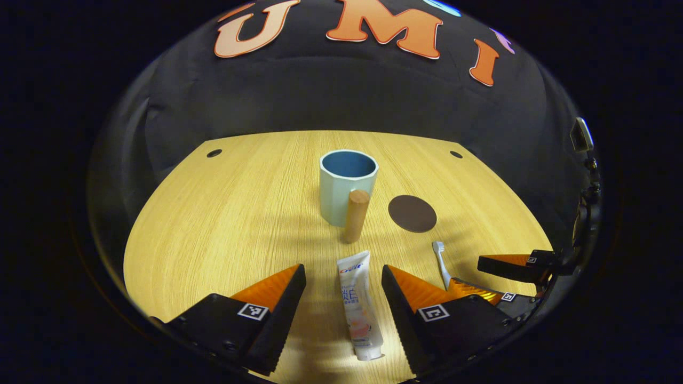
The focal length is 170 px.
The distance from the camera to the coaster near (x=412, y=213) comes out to 309 mm.
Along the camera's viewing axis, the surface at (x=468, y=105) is 448 mm out.
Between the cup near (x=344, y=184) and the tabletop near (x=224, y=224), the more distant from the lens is the tabletop.
